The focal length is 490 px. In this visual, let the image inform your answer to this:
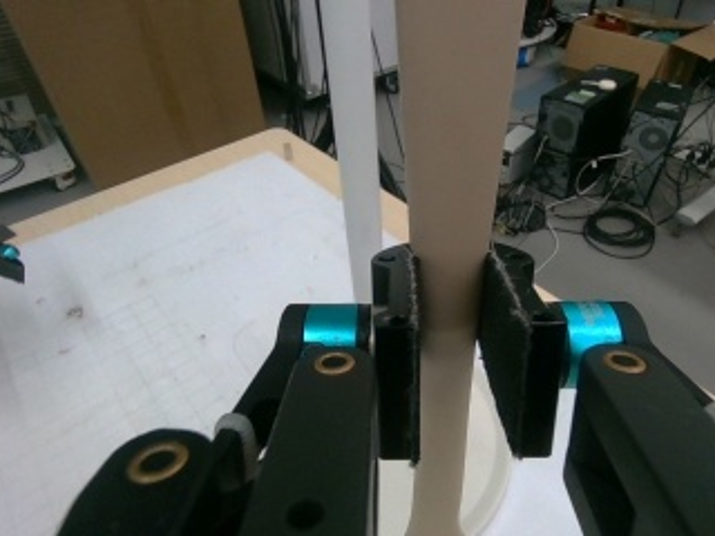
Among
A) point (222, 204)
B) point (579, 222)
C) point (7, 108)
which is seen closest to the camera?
point (222, 204)

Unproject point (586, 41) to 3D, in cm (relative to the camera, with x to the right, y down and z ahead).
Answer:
(114.5, -113.5, 232.6)

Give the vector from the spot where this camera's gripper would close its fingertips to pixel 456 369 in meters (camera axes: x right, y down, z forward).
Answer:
(0.006, 0.019, 0.006)

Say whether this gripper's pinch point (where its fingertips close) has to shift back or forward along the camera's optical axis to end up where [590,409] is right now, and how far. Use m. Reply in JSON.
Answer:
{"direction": "back", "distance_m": 0.046}

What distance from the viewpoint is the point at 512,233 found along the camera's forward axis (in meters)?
1.611

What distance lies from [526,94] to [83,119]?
77.18 inches

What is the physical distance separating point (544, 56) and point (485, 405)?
2.936 m

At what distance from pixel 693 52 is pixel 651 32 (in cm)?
29.9

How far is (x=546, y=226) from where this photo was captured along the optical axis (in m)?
1.622

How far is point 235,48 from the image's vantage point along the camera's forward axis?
1.955 metres

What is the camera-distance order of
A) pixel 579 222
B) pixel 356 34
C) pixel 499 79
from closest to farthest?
1. pixel 499 79
2. pixel 356 34
3. pixel 579 222

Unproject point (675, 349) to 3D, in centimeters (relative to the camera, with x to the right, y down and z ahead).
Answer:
(83.1, 21.3, 119.7)

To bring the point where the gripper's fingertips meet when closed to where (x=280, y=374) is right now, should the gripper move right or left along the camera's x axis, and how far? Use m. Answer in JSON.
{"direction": "left", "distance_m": 0.030}

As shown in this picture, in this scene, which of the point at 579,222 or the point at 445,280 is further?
the point at 579,222

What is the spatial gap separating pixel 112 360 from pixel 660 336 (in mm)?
1288

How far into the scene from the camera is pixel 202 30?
6.090 ft

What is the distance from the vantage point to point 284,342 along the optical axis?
8.3 cm

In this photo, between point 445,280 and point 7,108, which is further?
point 7,108

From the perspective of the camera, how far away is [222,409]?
1.421 feet

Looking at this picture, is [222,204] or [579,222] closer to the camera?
[222,204]

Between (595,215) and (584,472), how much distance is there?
1.742 m

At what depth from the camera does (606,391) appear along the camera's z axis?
60 mm

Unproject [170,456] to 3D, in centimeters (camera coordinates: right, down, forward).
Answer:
(-2.1, 2.1, 5.7)

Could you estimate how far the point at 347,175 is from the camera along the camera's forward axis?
222 millimetres

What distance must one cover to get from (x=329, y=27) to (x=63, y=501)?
15.69 inches

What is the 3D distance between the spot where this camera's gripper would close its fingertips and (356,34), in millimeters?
118

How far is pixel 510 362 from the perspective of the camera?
81 millimetres
